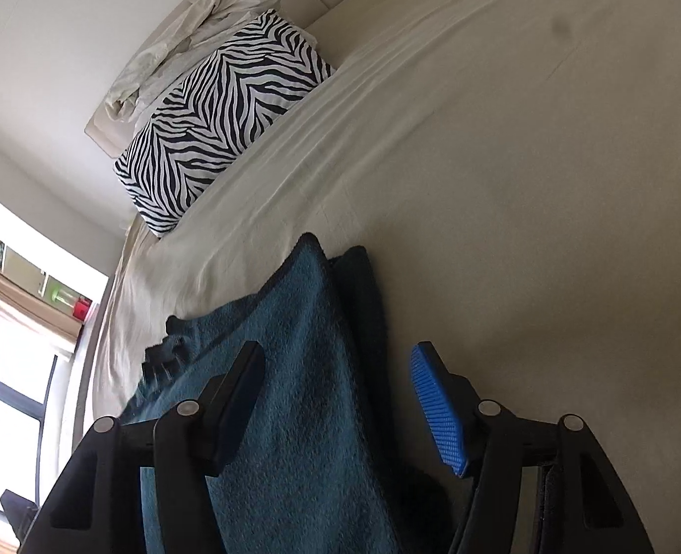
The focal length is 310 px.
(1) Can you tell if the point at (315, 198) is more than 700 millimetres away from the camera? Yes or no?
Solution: No
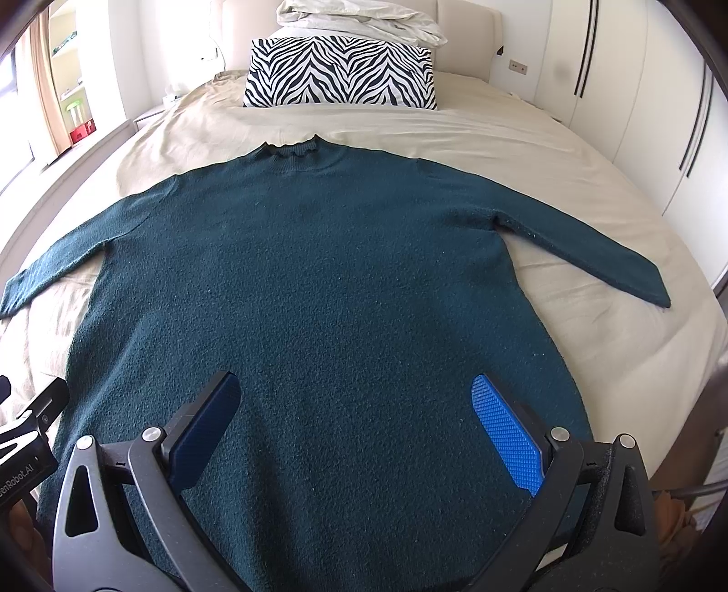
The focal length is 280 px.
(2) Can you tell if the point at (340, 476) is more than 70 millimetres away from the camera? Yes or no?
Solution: Yes
